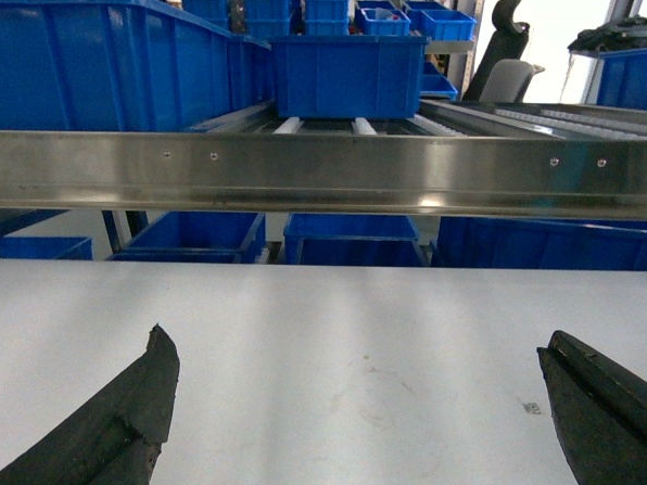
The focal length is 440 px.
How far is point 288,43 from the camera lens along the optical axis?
93.4 cm

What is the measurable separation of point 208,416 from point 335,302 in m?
0.218

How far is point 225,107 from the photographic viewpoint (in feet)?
2.977

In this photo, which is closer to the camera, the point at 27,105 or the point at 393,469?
the point at 393,469

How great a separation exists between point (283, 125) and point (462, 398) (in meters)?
0.620

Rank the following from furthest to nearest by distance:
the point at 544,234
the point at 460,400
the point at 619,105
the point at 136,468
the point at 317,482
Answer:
the point at 619,105 → the point at 544,234 → the point at 460,400 → the point at 317,482 → the point at 136,468

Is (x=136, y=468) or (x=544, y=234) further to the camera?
(x=544, y=234)

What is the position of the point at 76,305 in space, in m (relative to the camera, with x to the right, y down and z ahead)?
(-0.312, 0.080, 0.544)

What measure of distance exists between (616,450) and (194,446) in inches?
14.06

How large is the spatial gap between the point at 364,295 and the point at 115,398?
49.6cm

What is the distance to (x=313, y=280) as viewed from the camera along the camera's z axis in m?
0.596

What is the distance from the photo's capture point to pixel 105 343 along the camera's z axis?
480mm

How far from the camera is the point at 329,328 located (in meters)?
0.504

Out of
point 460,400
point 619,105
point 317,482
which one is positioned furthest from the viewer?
point 619,105

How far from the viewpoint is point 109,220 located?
1.419m

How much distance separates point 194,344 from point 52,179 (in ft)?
0.922

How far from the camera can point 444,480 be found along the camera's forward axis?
1.111ft

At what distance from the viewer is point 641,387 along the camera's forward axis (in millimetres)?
81

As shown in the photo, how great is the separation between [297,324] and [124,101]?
0.347m

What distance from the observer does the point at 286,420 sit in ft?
1.269

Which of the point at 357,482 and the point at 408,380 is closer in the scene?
the point at 357,482

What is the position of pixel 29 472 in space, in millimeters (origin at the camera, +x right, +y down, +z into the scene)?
(-45, 36, 66)

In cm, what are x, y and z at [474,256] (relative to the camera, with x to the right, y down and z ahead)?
(32.3, 3.1, 93.1)
